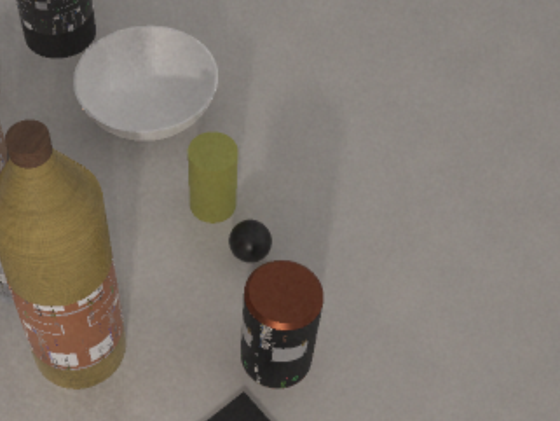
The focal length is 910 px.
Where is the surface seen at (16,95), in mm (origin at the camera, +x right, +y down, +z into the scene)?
(-305, -133, 1026)

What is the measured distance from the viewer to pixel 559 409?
33.60 inches

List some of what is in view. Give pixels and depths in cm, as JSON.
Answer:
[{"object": "bowl", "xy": [145, 82], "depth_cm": 104.1}]

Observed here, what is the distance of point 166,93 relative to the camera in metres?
1.035

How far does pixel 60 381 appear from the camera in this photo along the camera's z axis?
82.0 cm

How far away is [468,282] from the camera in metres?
0.922

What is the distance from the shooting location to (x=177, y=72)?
1.040 meters

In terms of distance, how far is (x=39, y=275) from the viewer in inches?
26.09

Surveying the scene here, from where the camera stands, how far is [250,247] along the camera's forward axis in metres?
0.887

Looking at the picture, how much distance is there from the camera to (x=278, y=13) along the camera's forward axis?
3.692 ft
